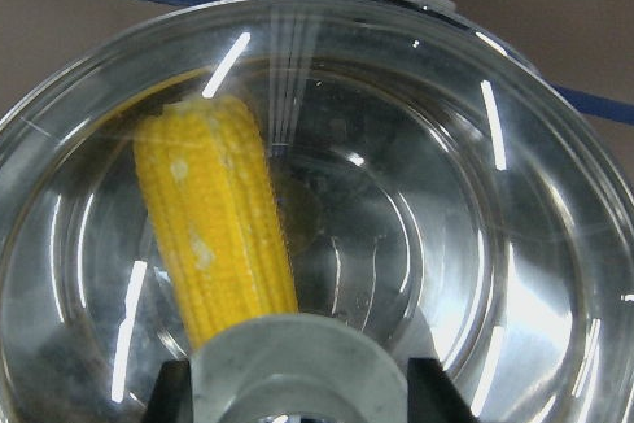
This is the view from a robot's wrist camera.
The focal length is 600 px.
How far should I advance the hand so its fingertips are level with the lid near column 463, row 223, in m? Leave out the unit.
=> 0.108
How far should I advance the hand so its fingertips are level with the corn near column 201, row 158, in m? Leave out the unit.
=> 0.073
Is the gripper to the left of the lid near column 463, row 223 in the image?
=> Yes.
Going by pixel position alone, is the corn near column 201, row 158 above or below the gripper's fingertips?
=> Above.
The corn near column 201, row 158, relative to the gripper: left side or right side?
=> left
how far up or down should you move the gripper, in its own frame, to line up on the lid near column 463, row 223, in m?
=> up: 0.023
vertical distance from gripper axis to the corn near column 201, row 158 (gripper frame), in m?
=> up: 0.055
